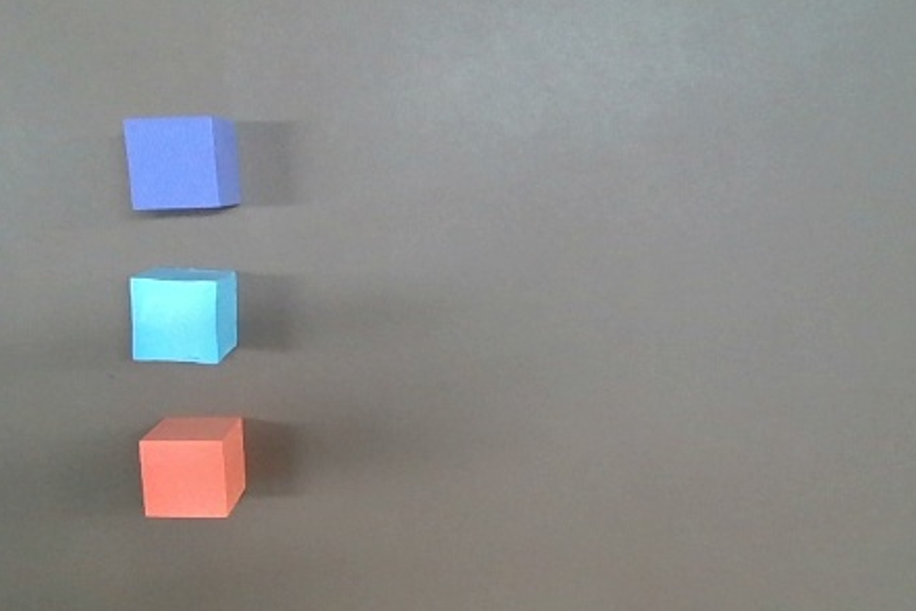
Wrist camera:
In this gripper camera view, is the purple block @ x=177, y=163 narrow enough to fit between fingers that open to 10 centimeters? Return a boolean.
True
Estimate the width of the orange block @ x=190, y=468: is it above 4.9 centimeters? Return a boolean.
True
To place the orange block @ x=190, y=468 at the purple block @ x=177, y=163, would a person move it down or up in the picture?
up
